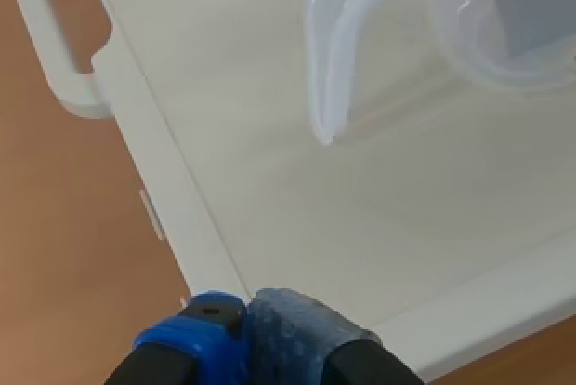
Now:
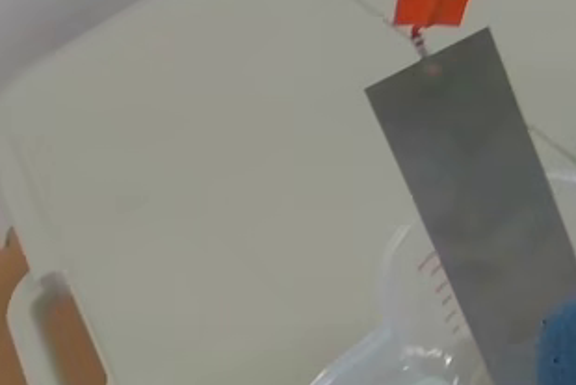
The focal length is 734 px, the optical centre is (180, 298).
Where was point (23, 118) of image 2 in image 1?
out of view
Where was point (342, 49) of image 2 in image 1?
out of view
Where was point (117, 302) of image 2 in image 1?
out of view
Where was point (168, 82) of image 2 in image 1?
out of view
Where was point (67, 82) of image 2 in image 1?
out of view
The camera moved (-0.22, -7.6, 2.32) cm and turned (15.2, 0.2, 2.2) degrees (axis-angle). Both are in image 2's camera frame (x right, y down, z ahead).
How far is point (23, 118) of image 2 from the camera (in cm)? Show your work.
Match in image 1: out of view, so can't triangulate
Depth ≈ 53.8 cm
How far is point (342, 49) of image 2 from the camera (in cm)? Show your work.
Match in image 1: out of view, so can't triangulate
Depth ≈ 45.9 cm
